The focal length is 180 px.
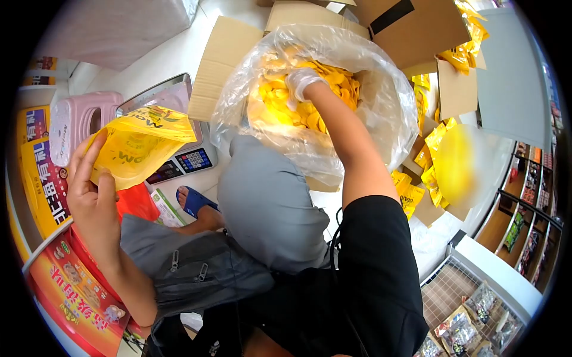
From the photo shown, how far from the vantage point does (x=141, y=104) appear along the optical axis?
0.43 meters

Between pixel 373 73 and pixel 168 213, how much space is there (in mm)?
886

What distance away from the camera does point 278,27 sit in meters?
0.33

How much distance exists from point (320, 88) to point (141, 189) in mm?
668

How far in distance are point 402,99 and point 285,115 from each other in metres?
0.33

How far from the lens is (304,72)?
1.407 ft

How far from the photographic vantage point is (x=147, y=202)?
20.90 inches

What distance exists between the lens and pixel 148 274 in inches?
8.49

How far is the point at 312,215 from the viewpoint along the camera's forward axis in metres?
0.30

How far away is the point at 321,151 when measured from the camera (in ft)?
1.64

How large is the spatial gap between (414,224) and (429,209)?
0.394 ft

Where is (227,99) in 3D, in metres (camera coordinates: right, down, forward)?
(-0.128, -0.162, 0.355)

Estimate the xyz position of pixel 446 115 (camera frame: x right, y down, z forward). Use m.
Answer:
(0.399, -0.151, 0.316)

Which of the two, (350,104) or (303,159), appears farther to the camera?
(350,104)

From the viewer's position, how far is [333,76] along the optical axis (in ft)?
1.78

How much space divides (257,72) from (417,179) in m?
0.74

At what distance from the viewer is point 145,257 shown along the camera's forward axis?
255 millimetres

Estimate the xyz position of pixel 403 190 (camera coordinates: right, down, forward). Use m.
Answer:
(0.528, 0.070, 0.720)

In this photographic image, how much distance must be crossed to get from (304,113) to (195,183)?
453 millimetres
